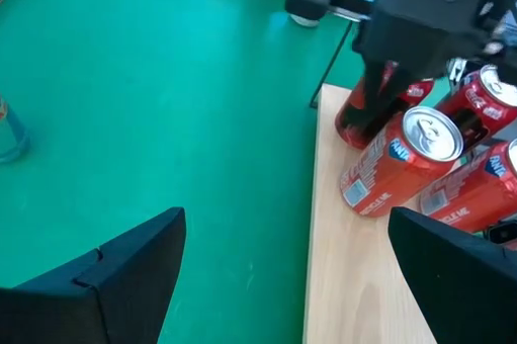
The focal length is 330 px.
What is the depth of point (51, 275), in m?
0.063
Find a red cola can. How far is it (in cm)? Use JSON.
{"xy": [512, 180], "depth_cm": 27.3}
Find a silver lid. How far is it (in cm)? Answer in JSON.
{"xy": [433, 136], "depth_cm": 27.4}
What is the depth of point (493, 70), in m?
0.334
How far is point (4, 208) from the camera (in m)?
0.331
